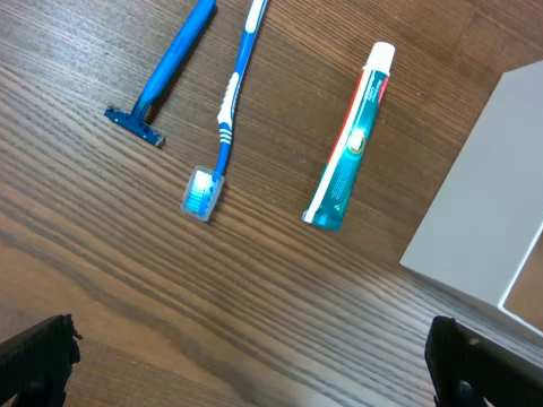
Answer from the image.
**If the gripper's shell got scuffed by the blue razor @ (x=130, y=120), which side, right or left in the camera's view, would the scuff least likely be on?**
right

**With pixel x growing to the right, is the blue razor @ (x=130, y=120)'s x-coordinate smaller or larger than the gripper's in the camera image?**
smaller

